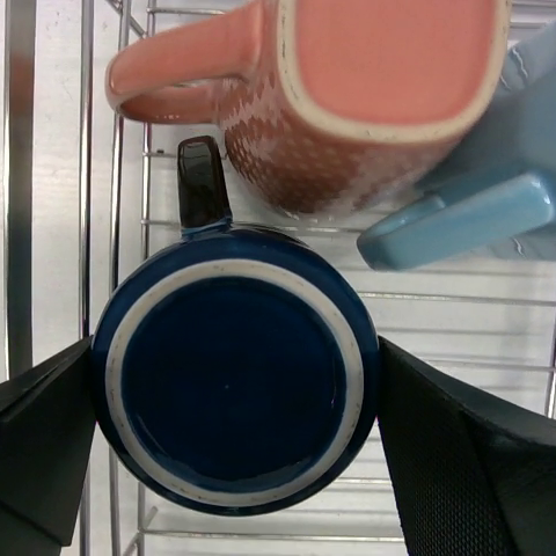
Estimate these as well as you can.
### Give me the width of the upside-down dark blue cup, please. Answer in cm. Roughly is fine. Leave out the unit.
8

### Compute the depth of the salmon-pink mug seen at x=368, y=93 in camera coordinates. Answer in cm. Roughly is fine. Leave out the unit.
10

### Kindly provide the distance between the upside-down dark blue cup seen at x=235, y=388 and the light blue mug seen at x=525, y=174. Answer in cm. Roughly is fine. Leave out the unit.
10

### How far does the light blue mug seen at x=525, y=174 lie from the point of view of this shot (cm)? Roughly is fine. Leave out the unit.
12

